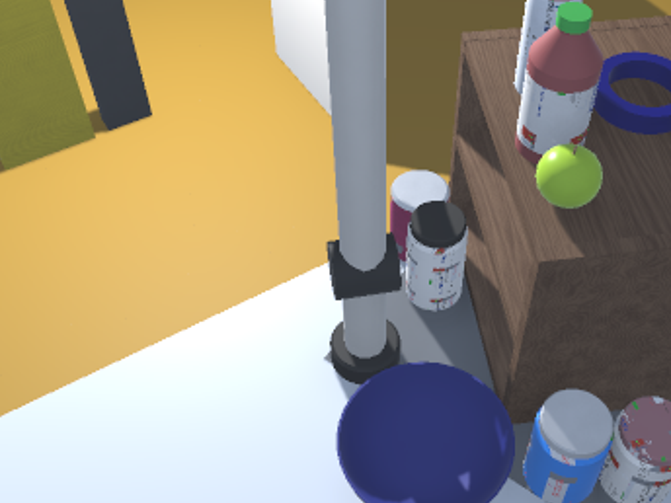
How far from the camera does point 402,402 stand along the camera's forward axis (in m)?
0.989

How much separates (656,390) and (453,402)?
9.13 inches

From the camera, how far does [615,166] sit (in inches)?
32.79

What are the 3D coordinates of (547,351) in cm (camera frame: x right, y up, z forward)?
(21.7, -10.3, 87.7)

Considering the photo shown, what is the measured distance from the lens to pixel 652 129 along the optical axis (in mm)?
855

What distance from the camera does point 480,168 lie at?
3.395ft

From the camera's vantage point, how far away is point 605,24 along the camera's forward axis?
38.59 inches

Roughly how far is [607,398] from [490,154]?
0.319 metres

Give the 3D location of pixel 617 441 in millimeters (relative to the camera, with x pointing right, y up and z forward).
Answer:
(286, -193, 867)

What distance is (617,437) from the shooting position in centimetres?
86.8

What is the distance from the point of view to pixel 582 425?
2.794 feet

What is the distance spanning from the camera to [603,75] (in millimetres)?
886
